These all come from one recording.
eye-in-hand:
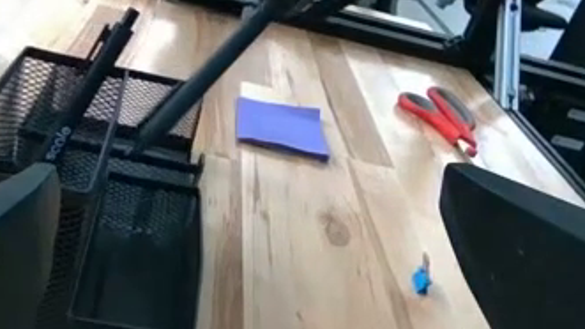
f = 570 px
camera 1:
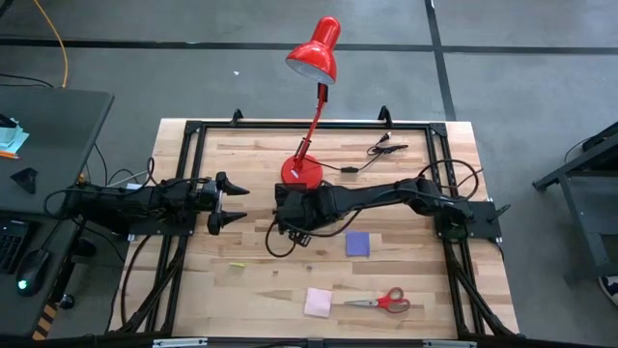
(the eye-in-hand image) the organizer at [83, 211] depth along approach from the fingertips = 8.9 centimeters
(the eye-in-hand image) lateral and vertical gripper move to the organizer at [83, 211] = left: 5.8 centimeters, down: 5.9 centimeters
